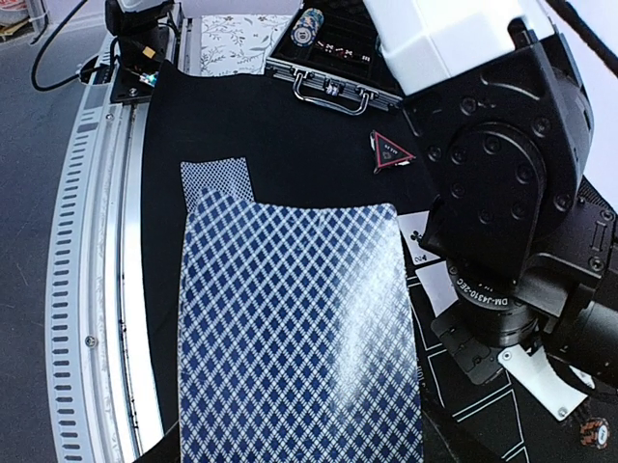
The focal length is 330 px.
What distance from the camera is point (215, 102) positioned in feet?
1.278

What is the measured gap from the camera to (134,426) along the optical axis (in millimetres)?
214

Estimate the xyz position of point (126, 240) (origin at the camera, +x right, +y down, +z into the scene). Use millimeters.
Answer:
(-180, 11, 287)

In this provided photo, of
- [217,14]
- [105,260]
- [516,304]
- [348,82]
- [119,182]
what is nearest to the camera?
[516,304]

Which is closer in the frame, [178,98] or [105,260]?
[105,260]

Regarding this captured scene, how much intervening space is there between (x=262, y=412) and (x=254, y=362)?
11 mm

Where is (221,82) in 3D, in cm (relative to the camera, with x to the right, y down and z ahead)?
(-12.2, -20.3, 41.0)

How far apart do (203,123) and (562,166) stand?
0.372m

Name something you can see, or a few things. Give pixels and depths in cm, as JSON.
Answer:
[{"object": "triangle", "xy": [391, 153], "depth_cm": 40.1}]

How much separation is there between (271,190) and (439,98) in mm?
261

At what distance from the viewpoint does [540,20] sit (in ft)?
0.240

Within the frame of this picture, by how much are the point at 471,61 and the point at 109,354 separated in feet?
1.034

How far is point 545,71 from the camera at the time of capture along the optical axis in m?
0.068

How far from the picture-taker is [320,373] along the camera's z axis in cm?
7.1

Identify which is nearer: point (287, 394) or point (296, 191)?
point (287, 394)

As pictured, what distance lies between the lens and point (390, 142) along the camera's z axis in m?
0.409

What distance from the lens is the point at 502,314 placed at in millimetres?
134

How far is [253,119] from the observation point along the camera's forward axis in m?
0.389
